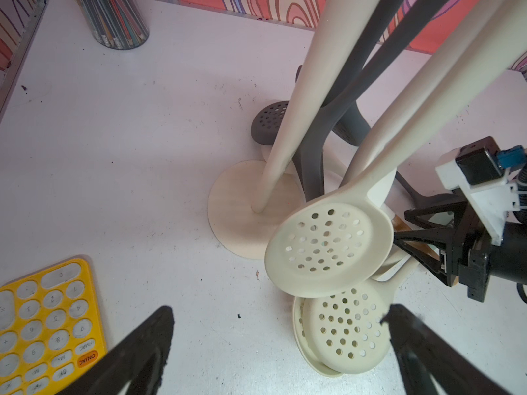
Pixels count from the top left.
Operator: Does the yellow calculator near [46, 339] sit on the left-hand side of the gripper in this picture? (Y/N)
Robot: Y
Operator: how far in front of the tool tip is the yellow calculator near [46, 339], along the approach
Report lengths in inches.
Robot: 2.8
